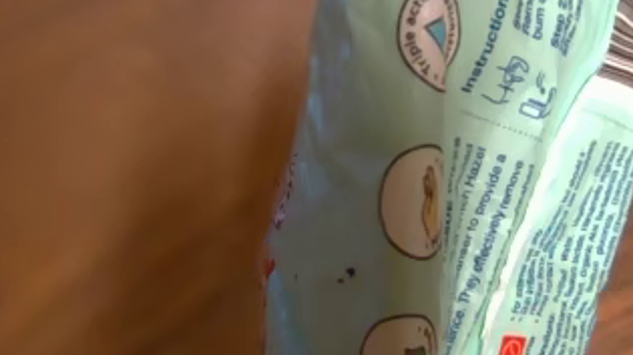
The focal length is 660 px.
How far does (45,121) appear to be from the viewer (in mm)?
263

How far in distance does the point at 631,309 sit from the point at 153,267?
0.668 feet

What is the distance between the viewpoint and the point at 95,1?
26.1 cm

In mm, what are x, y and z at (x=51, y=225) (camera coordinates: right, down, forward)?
(-105, 19, 265)

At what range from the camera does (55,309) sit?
0.876ft

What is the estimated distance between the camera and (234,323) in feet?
0.882

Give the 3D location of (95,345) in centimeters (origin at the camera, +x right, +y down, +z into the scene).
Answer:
(-9.0, 6.9, 26.8)

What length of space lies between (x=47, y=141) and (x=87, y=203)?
29mm

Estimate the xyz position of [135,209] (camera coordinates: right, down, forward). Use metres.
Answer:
(-0.072, 0.013, 0.266)

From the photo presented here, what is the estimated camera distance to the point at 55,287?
26.7cm

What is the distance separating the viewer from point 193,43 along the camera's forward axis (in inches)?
10.36

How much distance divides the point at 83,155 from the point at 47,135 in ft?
0.052

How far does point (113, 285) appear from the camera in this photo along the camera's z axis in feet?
0.876

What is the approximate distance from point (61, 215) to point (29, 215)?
1.3cm

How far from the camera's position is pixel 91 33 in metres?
0.262

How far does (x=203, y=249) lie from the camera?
0.876ft

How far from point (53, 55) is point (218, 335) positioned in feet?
0.424
